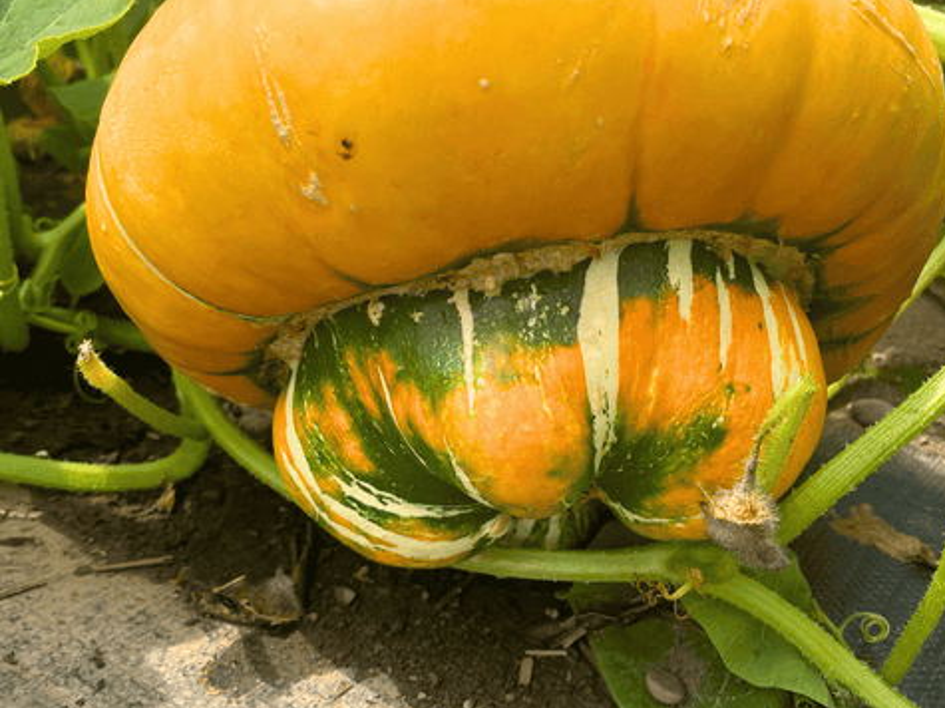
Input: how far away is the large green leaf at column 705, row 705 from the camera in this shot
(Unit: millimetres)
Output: 525
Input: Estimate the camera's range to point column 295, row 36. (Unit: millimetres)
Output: 449
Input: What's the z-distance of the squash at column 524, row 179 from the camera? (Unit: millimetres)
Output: 454
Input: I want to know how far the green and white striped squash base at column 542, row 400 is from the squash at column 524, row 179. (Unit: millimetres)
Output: 67
